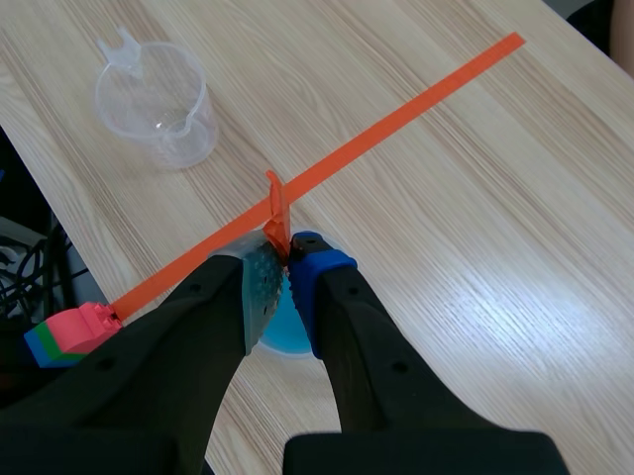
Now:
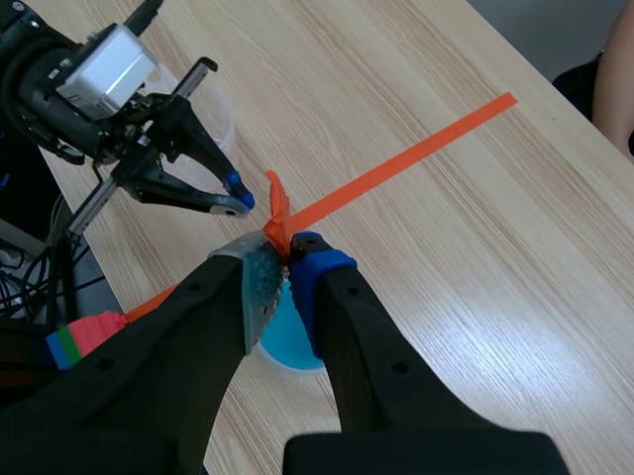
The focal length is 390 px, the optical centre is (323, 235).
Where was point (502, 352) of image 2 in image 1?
[520, 319]
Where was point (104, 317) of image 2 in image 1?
[85, 308]
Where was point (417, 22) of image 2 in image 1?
out of view
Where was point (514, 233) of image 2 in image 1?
[527, 188]
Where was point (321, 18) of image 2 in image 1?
out of view
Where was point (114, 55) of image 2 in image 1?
out of view
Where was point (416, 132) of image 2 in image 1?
[413, 85]
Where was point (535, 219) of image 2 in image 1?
[550, 171]
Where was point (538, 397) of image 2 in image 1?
[561, 365]
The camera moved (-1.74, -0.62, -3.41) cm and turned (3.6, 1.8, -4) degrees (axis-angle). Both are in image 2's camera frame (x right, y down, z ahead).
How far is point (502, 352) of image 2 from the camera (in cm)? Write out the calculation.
Same point in image 1: (520, 319)
Lens distortion: small
Corrected for the turn = (520, 319) rotated by (-3.6, -1.8, 4) degrees = (501, 357)
Disparity in y = 357 − 352 = 5 px, too small to triangulate
Depth by eye ≈ 39.8 cm
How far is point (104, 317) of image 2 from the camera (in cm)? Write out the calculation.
Same point in image 1: (85, 308)
Lens distortion: small
Corrected for the turn = (85, 308) rotated by (-3.6, -1.8, 4) degrees = (59, 318)
Disparity in x = 59 − 104 = -45 px
Pixels from centre = 59 − 323 = -264 px
Depth = (focal length × move right − pixels from centre × move ahead) / disparity = (390 × (-1.74) − (-264) × (-3.41)) / (-45) = (-678.6 − 900.24) / (-45) = -1578.84 / (-45) = 35.1 cm
